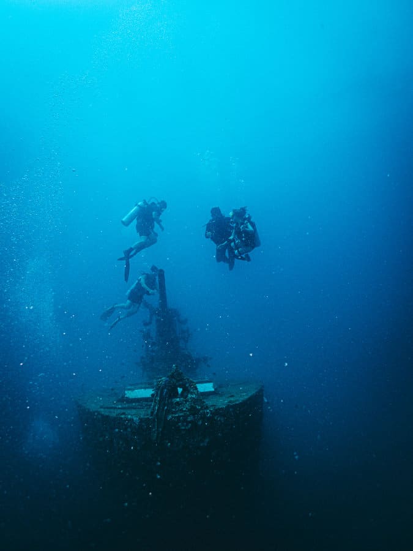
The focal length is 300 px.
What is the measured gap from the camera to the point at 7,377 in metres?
18.5

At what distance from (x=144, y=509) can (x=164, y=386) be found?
213 cm

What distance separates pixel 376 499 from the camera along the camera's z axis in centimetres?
612

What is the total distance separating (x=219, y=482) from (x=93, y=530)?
276 centimetres

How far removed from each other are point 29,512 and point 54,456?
2.67 meters

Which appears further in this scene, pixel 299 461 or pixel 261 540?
pixel 299 461

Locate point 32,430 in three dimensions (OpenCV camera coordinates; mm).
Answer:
(-6135, 5455, 10445)

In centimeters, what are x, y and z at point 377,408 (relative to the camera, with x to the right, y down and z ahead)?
(752, 584, 1304)

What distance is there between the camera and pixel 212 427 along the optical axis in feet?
11.8

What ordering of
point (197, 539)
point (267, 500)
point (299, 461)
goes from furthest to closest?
point (299, 461)
point (267, 500)
point (197, 539)

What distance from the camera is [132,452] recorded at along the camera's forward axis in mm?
3678

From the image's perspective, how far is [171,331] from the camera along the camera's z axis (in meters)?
6.63

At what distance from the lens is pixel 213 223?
22.0 feet

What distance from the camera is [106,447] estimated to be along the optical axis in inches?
153

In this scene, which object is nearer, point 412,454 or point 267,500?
point 267,500

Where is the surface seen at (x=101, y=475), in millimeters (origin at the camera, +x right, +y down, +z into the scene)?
(-1478, 2807, 4156)

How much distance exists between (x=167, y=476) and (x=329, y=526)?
3.76m

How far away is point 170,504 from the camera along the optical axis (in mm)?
3836

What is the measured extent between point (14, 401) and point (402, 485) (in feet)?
51.6

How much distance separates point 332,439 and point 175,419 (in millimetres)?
8101

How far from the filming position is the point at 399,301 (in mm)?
36969

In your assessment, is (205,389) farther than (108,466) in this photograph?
Yes

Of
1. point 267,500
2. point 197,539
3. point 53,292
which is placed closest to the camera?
point 197,539
